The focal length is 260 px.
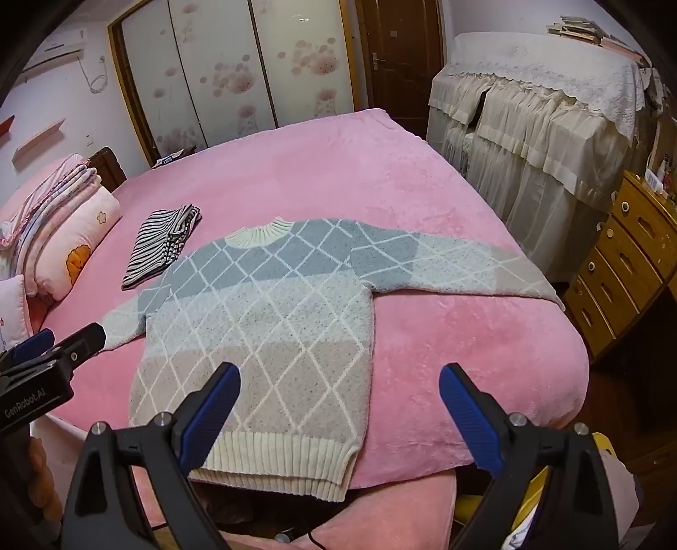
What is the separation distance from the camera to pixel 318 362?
35.1 cm

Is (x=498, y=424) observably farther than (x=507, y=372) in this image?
No

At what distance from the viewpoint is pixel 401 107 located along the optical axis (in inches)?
91.45

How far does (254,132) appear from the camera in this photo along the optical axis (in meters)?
1.93

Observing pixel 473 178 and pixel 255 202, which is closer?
pixel 255 202

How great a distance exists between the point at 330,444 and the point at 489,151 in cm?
136.7

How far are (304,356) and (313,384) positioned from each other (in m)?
0.05

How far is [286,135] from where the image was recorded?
1195mm

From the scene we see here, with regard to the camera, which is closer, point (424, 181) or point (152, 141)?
point (424, 181)

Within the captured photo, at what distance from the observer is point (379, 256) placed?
0.46 meters

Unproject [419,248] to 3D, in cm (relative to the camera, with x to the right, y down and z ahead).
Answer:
(14.7, -7.9, 46.3)

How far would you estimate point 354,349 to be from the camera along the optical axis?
351 mm

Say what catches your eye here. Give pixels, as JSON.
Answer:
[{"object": "cloth-covered cabinet", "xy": [542, 127]}]

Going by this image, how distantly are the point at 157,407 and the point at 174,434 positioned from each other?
0.39 metres

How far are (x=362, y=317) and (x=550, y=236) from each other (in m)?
0.93

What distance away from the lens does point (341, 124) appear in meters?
1.17

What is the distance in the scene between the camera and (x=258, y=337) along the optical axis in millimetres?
391

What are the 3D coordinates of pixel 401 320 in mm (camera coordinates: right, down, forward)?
(94, 45, 384)
